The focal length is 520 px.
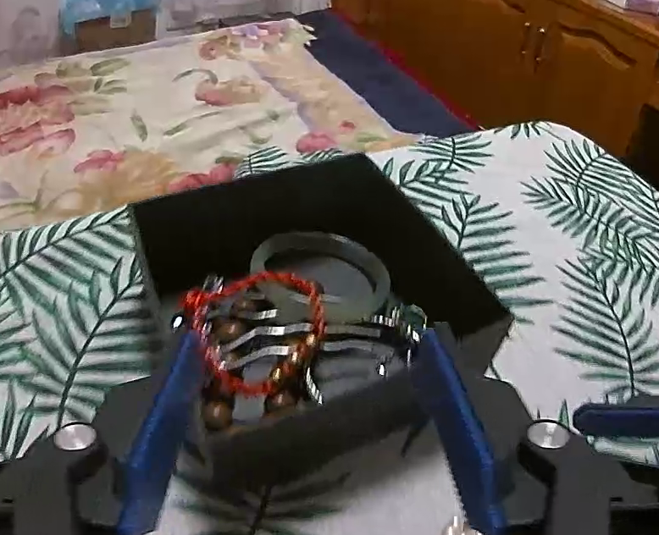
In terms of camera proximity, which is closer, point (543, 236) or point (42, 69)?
point (543, 236)

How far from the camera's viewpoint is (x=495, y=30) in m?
1.43

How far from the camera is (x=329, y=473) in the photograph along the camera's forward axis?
206 millimetres

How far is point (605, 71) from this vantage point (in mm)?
1154

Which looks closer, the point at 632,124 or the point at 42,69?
the point at 42,69

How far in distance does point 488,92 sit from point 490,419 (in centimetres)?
164.7

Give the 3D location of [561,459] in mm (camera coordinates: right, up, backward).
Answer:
(37, -31, -73)

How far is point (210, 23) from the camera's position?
190.8 centimetres

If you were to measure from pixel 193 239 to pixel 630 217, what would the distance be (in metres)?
0.32

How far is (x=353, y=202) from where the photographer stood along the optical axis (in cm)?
28.3

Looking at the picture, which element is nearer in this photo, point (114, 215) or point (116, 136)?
point (114, 215)

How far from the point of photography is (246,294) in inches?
9.85

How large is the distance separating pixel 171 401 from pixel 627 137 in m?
1.39

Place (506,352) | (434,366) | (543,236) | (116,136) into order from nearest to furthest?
(434,366), (506,352), (543,236), (116,136)

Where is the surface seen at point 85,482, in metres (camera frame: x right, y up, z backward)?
(-0.037, -0.035, -0.071)

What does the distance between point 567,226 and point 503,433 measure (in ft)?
0.96

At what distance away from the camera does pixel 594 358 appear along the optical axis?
0.26m

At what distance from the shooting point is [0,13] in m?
1.46

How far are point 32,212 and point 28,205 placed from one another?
0.03 metres

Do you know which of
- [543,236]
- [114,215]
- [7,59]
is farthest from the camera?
[7,59]

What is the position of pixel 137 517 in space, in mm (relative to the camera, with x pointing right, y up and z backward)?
(-28, -39, -69)

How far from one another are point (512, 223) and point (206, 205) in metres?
0.20

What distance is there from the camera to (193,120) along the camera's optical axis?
0.96m
